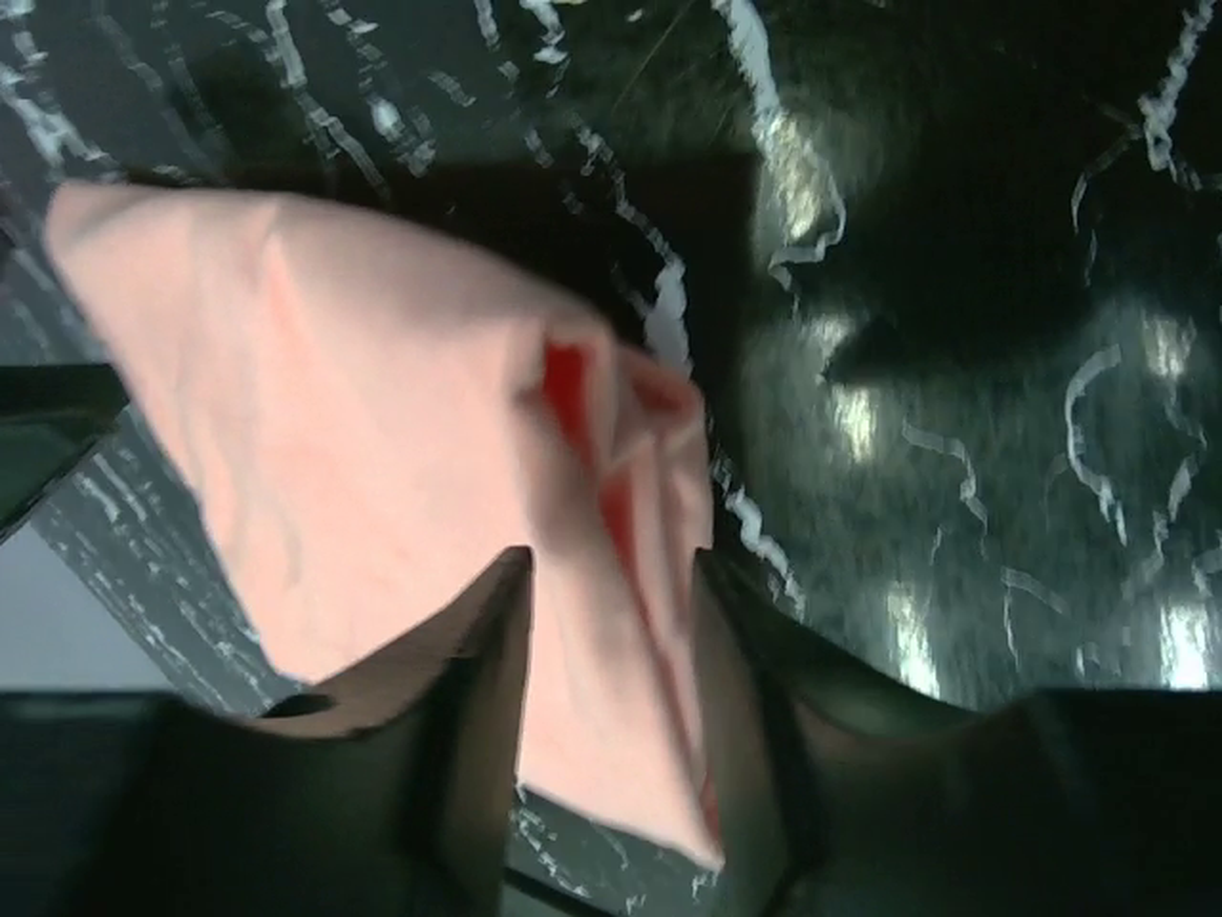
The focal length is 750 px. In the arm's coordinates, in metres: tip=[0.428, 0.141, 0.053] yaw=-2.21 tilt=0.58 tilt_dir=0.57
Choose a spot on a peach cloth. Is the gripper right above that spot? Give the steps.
Peach cloth: at (379, 405)
Spot straight below the gripper: (694, 464)
Error right in the image ≈ -0.080 m
Error up in the image ≈ 0.000 m
Image right, in the arm's axes = (cos(yaw), sin(yaw)) = (cos(-2.21), sin(-2.21)) = (-0.597, -0.803)
Image up, in the arm's axes = (-sin(yaw), cos(yaw)) = (0.803, -0.597)
Move = error right * image right + error up * image up = -0.080 * (-0.597, -0.803) + 0.000 * (0.803, -0.597) = (0.048, 0.064) m
Goal = tip + move = (0.428, 0.141) + (0.048, 0.064) = (0.476, 0.205) m
Length of the move = sqrt(0.048^2 + 0.064^2) = 0.080 m
Lined up (within 0.02 m)? 0.080 >= 0.02, so no
